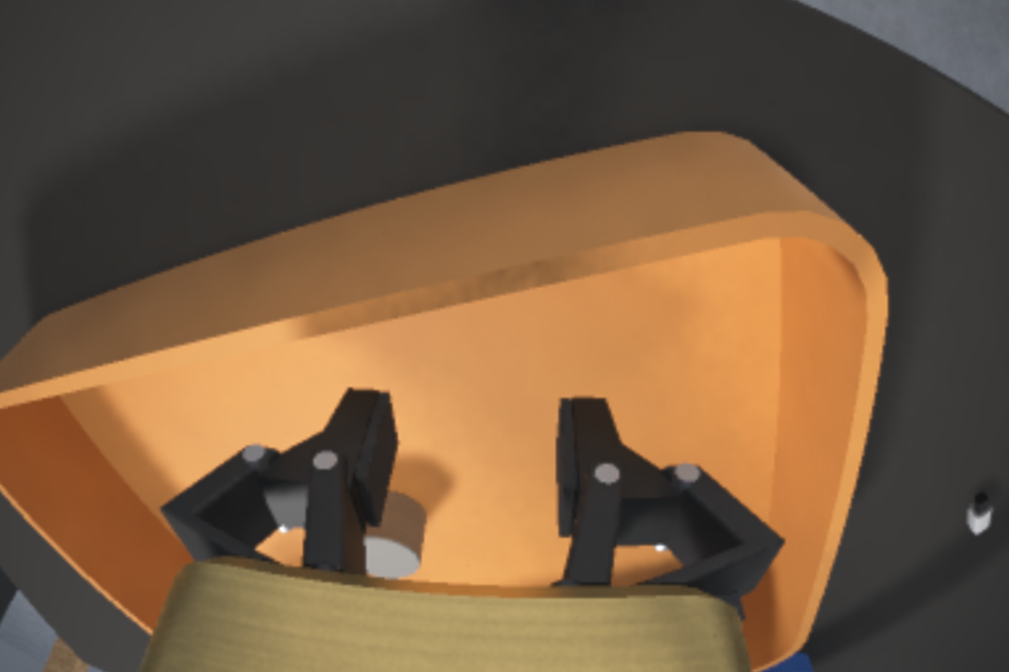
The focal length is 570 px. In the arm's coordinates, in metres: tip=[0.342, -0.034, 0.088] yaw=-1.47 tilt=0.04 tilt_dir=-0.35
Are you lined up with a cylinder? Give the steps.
Cylinder: at (396, 538)
Where the gripper would land: (487, 297)
Gap right in the image ≈ -0.036 m
Gap up in the image ≈ -0.093 m
Image right, in the arm's axes = (cos(yaw), sin(yaw)) = (cos(-1.47), sin(-1.47)) = (0.101, -0.995)
Image up, in the arm's axes = (-sin(yaw), cos(yaw)) = (0.995, 0.101)
Move = gap right × image right + gap up × image up = -0.036 × (0.101, -0.995) + (-0.093) × (0.995, 0.101) = (-0.096, 0.026) m
New position = tip + move = (0.342, -0.034) + (-0.096, 0.026) = (0.246, -0.008) m
Length of the move = √((-0.096)² + 0.026²) = 0.099 m
Lined up (within 0.02 m)? 0.099 ≥ 0.02, so no
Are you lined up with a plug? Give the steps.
Plug: at (978, 512)
Where the gripper would land: (487, 297)
Gap right in the image ≈ 0.274 m
Gap up in the image ≈ -0.133 m
Image right, in the arm's axes = (cos(yaw), sin(yaw)) = (cos(-1.47), sin(-1.47)) = (0.101, -0.995)
Image up, in the arm's axes = (-sin(yaw), cos(yaw)) = (0.995, 0.101)
Move = gap right × image right + gap up × image up = 0.274 × (0.101, -0.995) + (-0.133) × (0.995, 0.101) = (-0.105, -0.286) m
New position = tip + move = (0.342, -0.034) + (-0.105, -0.286) = (0.237, -0.320) m
Length of the move = √((-0.105)² + (-0.286)²) = 0.305 m
Lined up (within 0.02 m)? 0.305 ≥ 0.02, so no
